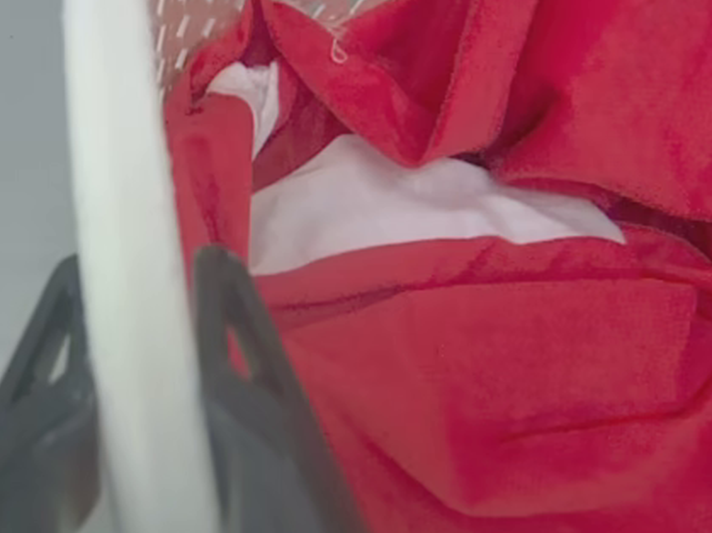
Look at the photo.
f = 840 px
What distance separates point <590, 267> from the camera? 0.232 meters
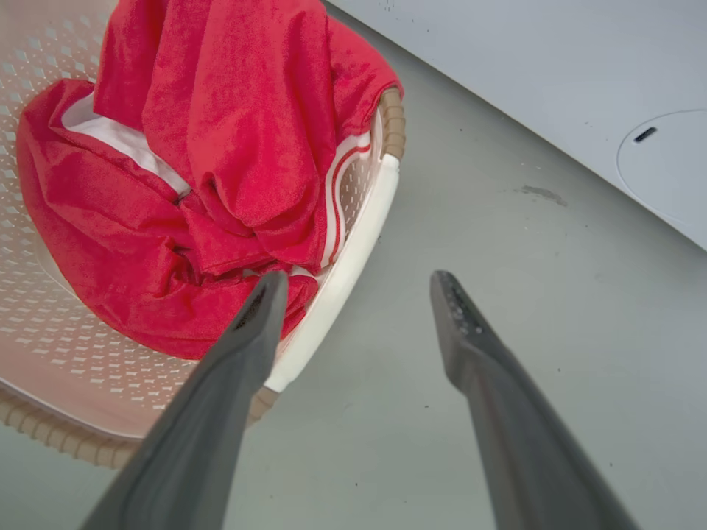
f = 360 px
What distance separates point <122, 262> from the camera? 0.266 meters
